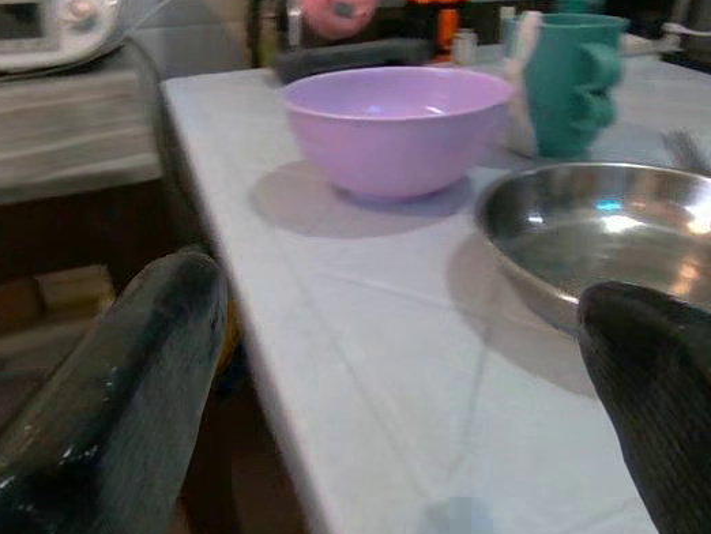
Distance of the spot at pixel (x=492, y=399) from the lens (metres)? Round it.
Answer:
0.20
Taking the spot at pixel (x=379, y=424) as the closer one, how much farther is the spot at pixel (x=301, y=346) (metres)? Round it.
Answer:
0.04
what depth is the spot at pixel (x=277, y=78) at
(Unit: metres) Round it.
Answer:
0.65
Compute the norm of the vector from the spot at pixel (x=301, y=346) to the spot at pixel (x=277, y=78). (Unit: metres) Round it.
Answer:
0.50
How far off is the spot at pixel (x=97, y=22) from whoever took this picture (metres)? Round it.
Answer:
0.71
If I'm looking through this camera, how far away is the spot at pixel (x=172, y=491) (metres)? Round it.
Answer:
0.08
What's the camera depth reading for the spot at pixel (x=518, y=150) (metres)? Round it.
Answer:
0.41
Measure the straight-line distance from the spot at pixel (x=97, y=22) to the spot at pixel (x=518, y=150). (Unit: metres) Round it.
Answer:
0.59
